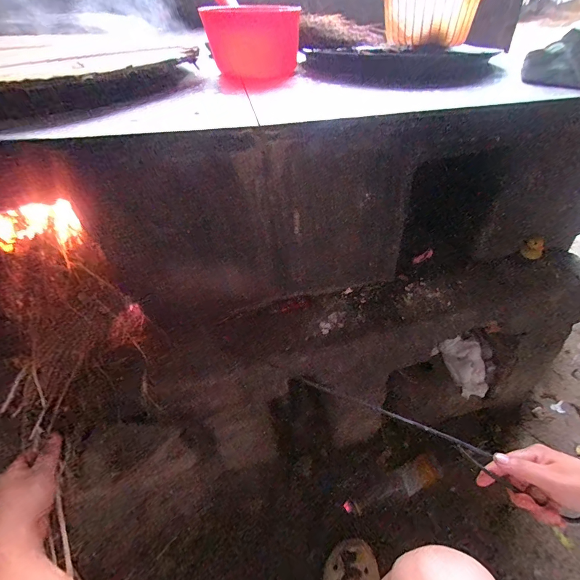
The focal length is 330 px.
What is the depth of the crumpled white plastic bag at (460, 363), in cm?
81.6
